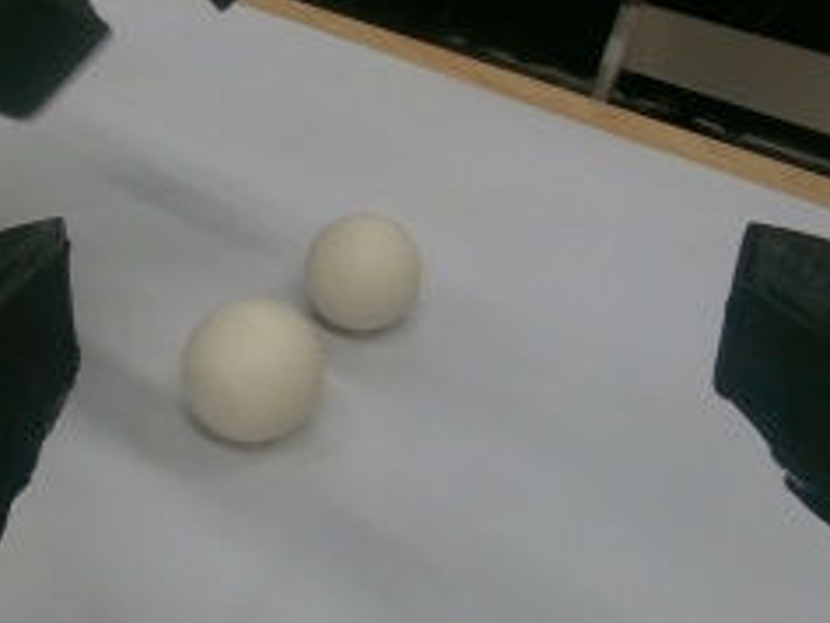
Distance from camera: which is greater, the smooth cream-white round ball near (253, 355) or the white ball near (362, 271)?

The white ball

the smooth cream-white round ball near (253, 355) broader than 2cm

Yes

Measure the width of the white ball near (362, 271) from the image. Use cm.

3.7cm

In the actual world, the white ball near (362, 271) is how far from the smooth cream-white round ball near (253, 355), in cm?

5.7cm

